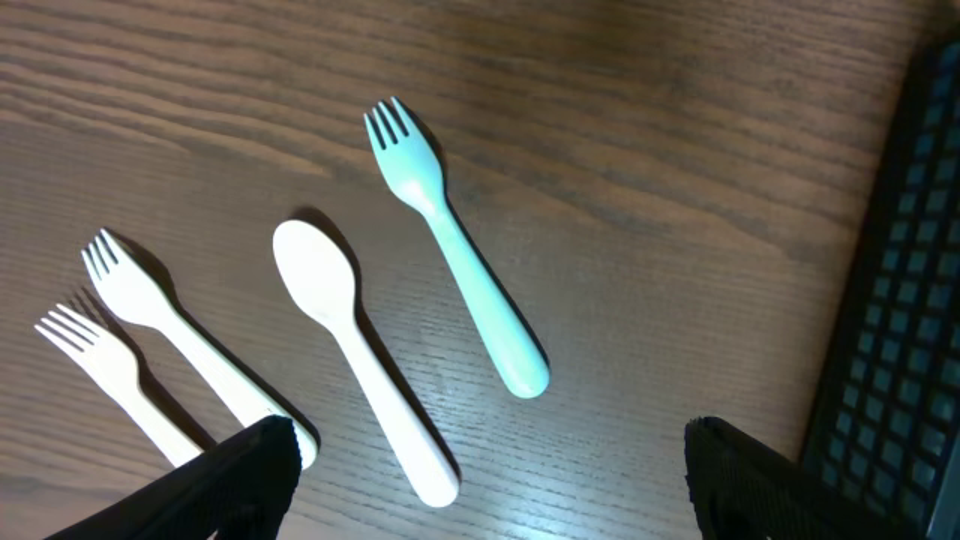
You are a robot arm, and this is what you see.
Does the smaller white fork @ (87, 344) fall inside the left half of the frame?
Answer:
yes
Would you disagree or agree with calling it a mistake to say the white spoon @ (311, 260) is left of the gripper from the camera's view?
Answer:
disagree
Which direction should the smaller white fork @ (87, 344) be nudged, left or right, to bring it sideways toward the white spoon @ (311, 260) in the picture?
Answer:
right
